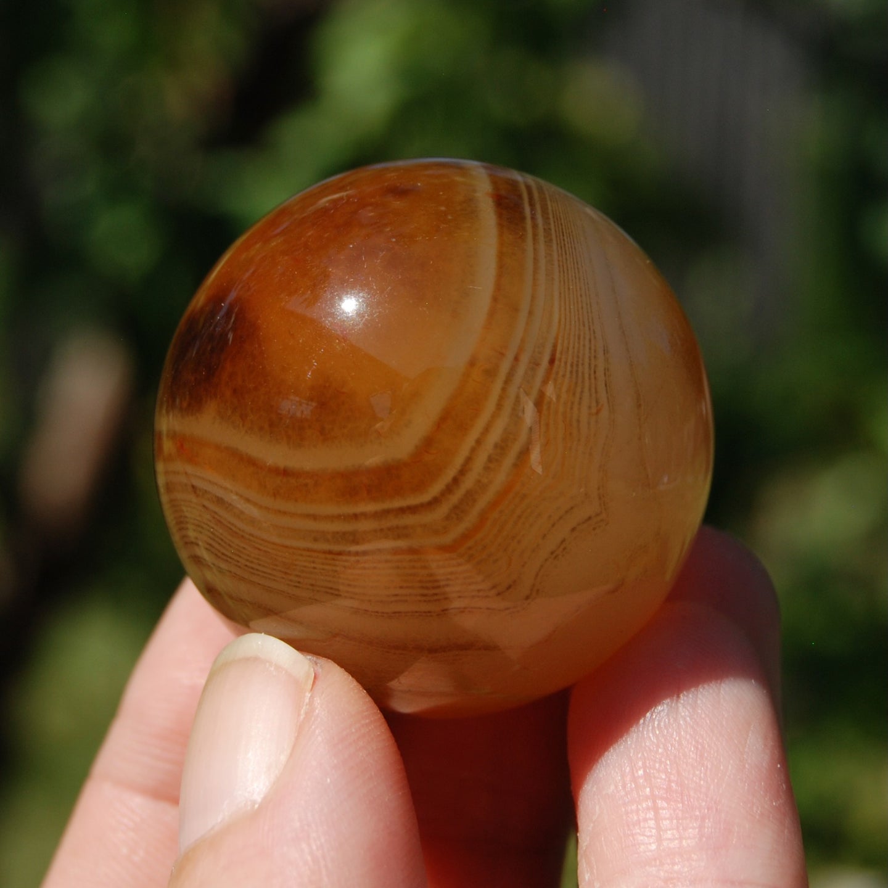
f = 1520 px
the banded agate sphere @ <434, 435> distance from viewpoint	104 mm
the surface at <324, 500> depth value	106 mm
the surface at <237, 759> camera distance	113 mm
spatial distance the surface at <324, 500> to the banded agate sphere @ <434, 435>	9 mm
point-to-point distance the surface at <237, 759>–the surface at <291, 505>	21 mm
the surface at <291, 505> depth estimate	107 mm
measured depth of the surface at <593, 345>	108 mm
